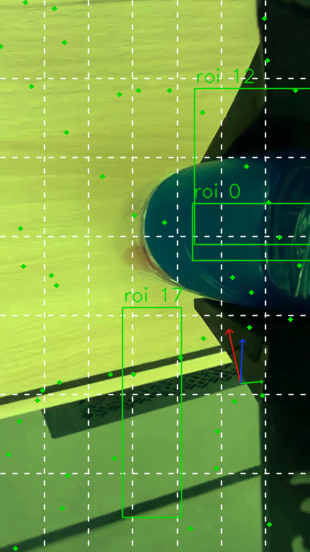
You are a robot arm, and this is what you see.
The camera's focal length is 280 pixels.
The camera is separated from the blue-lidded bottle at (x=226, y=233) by 0.069 metres.
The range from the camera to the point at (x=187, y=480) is 1.369 metres.
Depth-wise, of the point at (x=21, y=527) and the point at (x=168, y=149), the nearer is the point at (x=168, y=149).
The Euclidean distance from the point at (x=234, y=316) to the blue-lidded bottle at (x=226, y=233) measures 0.022 metres.
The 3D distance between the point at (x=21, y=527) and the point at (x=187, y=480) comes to 0.785 metres.
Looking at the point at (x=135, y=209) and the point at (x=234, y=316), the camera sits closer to the point at (x=234, y=316).
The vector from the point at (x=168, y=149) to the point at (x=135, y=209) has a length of 0.037 metres.
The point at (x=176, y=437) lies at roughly 1.282 metres from the camera.
